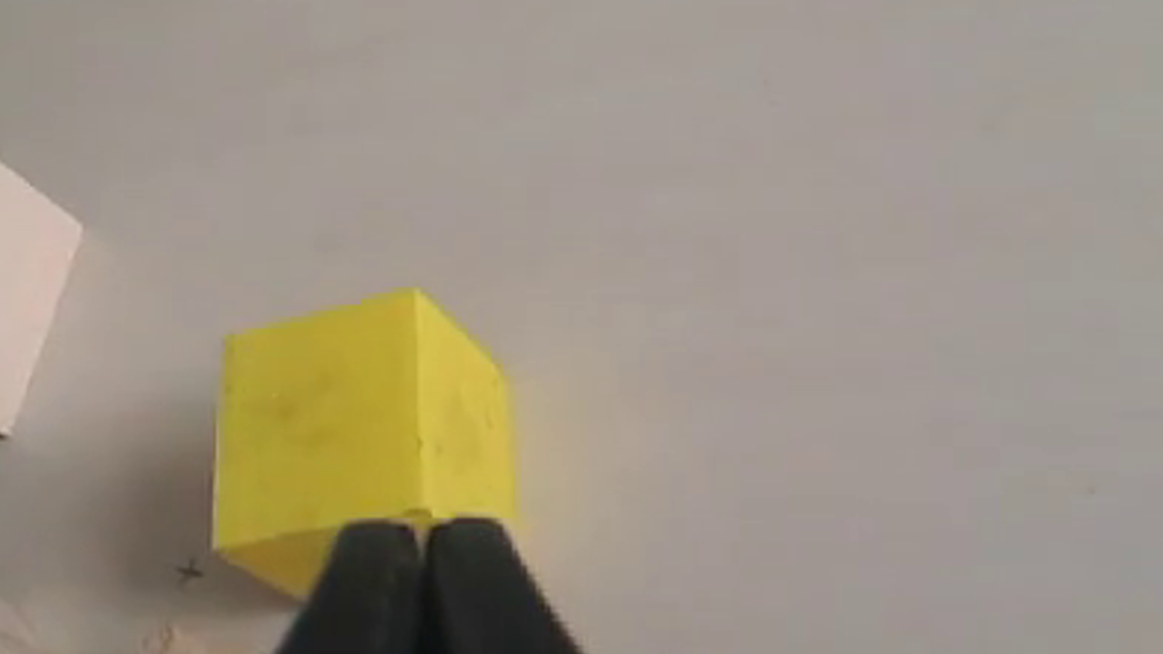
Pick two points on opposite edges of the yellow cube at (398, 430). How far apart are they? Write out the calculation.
Actual size ≈ 8.3 cm
Opposite edges: (217, 479), (506, 401)
Apparent size = √((506 − 217)² + (479 − 401)²) = 299 px
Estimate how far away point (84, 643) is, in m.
0.441
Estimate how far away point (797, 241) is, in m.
0.393
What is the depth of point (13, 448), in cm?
48.9
